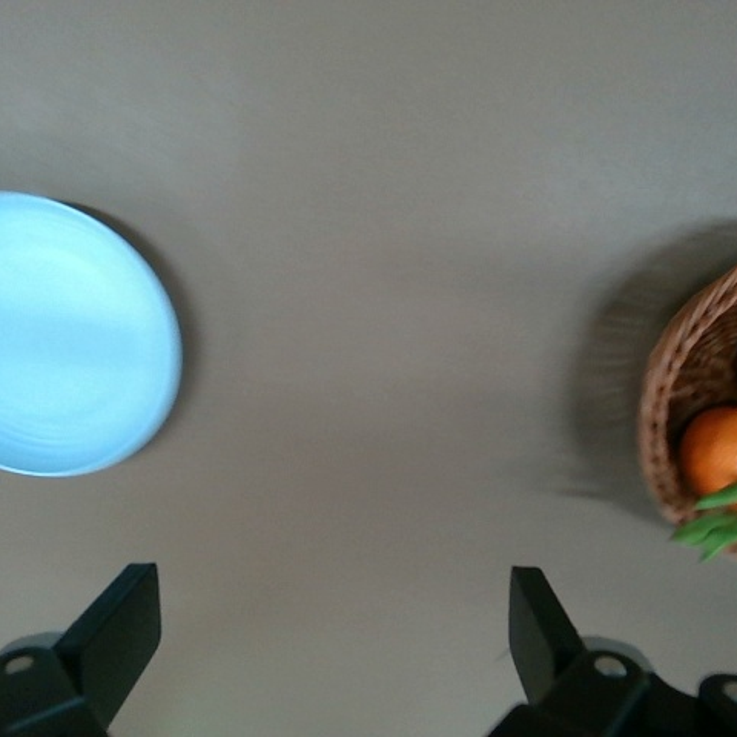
Prompt: Scanning sideways across the image, starting from which edge, left or right, would the blue plate @ x=26, y=330 turn up sooner?
Response: left

Prompt: Which half of the frame is the worse place to drop a tool that must not touch the part of the blue plate @ x=26, y=330, right or left?
Response: left

